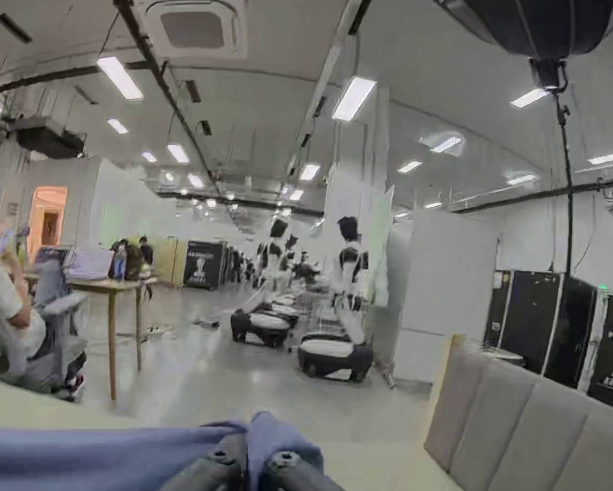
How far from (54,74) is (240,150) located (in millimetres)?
4856

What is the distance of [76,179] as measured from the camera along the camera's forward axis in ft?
17.128

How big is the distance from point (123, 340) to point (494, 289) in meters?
4.949

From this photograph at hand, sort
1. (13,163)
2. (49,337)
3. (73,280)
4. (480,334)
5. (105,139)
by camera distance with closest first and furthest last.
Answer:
(49,337), (73,280), (480,334), (13,163), (105,139)

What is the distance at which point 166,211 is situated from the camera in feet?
22.955

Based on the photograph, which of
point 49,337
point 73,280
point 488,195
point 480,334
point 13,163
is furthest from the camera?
point 488,195

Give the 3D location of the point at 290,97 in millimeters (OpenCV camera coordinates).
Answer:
(-252, -3158, 6072)

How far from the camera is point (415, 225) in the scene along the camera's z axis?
9.295 feet

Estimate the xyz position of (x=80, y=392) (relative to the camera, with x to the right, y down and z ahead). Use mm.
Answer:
(-1412, 872, 1376)

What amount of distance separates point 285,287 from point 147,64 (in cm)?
376.4

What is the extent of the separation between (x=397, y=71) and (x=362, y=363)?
5149 millimetres

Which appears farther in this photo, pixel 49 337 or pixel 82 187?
pixel 82 187

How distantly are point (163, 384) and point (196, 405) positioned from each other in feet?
1.207

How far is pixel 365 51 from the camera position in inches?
185.19

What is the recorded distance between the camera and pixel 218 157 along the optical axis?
25.178ft

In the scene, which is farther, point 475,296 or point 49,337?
point 475,296

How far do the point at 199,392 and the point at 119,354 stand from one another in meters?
0.977

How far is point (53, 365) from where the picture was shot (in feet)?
2.842

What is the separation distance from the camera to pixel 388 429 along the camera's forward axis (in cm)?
182.2

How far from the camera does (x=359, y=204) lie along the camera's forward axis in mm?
5725

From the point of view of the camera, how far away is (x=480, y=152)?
6575 millimetres

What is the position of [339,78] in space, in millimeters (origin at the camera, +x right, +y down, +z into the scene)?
(725, -3249, 5445)

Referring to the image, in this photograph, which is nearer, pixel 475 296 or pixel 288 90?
pixel 475 296
